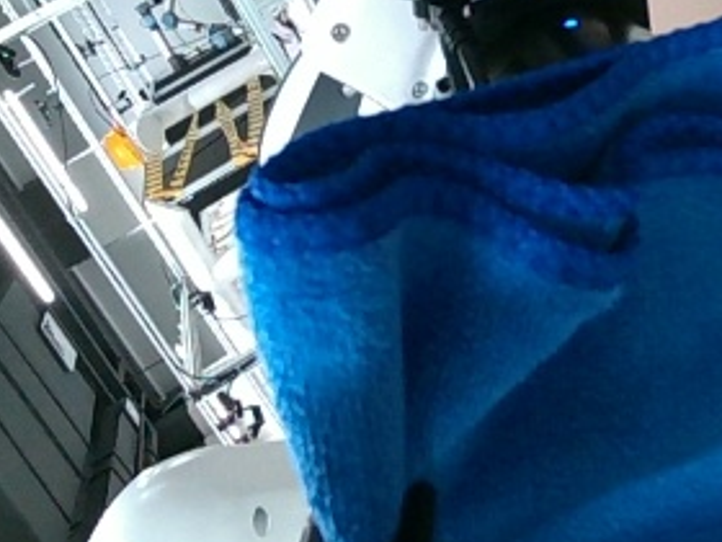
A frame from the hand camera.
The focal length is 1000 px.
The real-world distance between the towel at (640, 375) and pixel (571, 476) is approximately 2 centimeters.
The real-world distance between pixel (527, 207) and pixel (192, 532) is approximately 23 centimeters.
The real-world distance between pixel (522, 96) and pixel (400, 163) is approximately 3 centimeters.
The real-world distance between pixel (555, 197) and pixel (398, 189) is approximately 2 centimeters.
